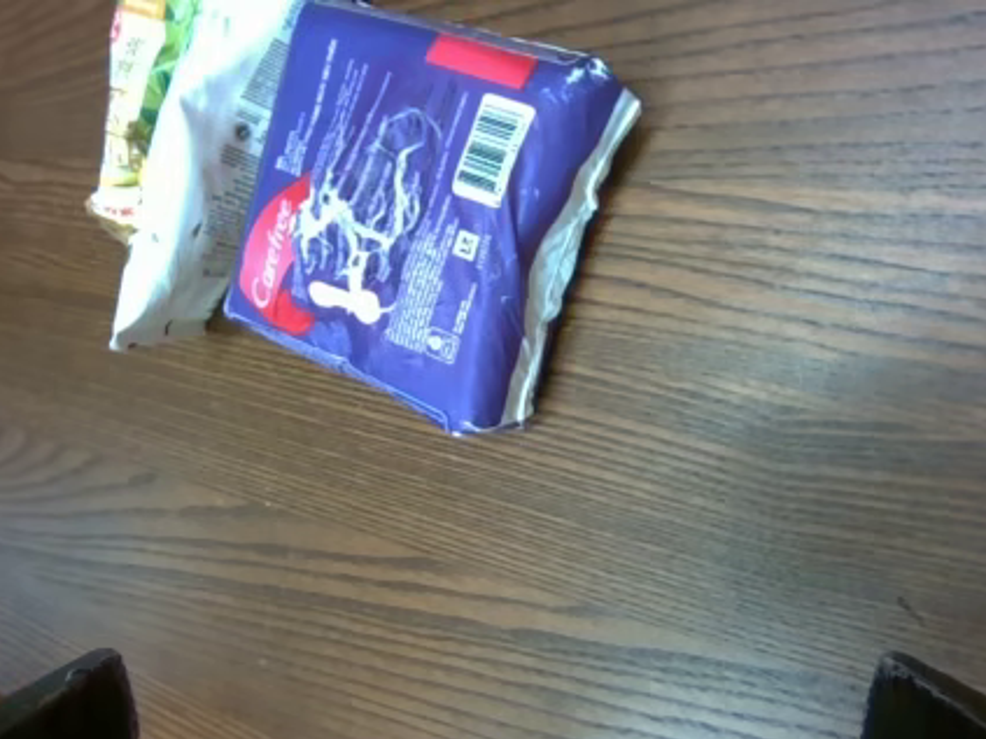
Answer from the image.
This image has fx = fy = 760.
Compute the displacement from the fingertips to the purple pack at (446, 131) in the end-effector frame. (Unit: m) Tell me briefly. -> Estimate: 0.017 meters left, 0.053 meters up and 0.189 meters forward.
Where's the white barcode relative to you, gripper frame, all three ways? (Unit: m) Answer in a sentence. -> The fingertips need to go 0.002 meters right, 0.058 meters up and 0.183 meters forward.
